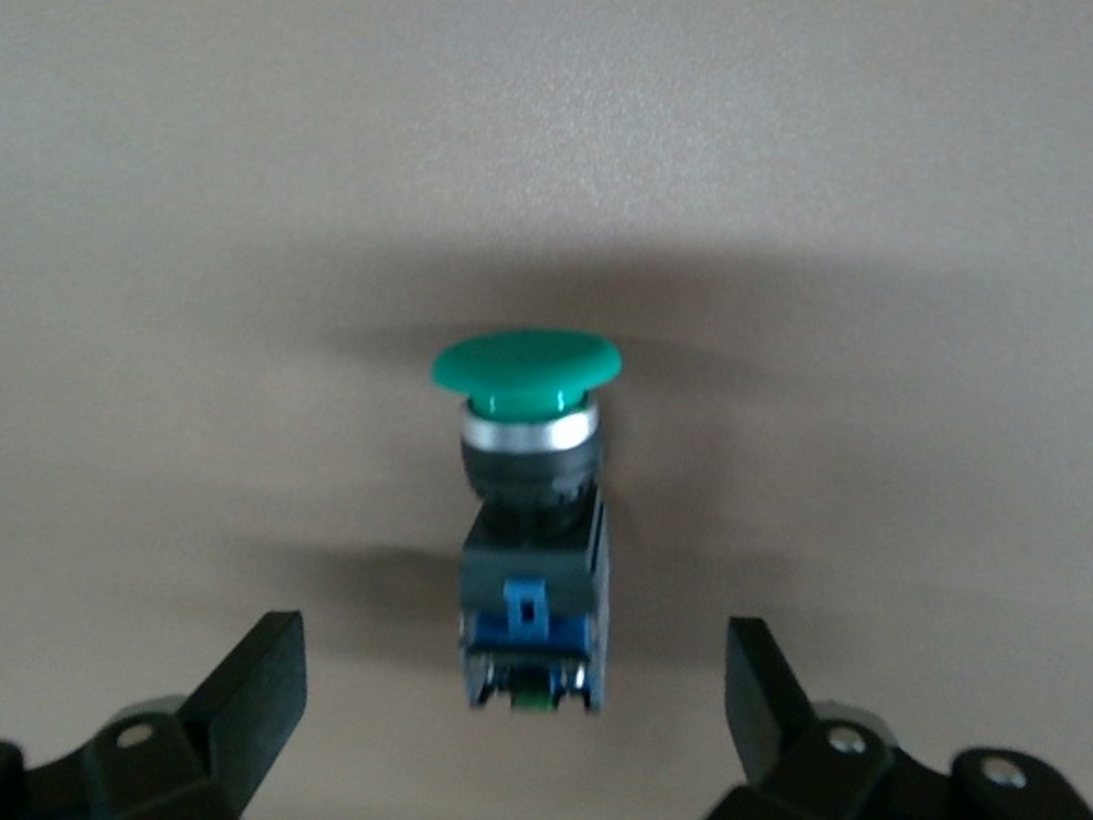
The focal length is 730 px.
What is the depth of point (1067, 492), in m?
0.169
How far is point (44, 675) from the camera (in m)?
0.207
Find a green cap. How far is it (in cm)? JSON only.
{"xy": [521, 376], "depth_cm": 13.7}
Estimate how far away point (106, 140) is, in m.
0.176
